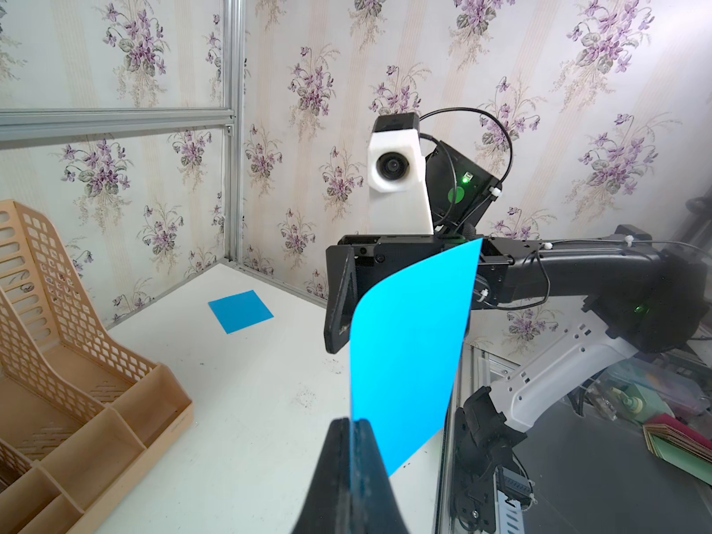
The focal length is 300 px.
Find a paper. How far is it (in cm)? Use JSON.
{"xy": [241, 310], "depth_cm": 75.7}
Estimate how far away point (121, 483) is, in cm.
39.2
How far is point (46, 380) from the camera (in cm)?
45.4
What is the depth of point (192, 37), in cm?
64.5
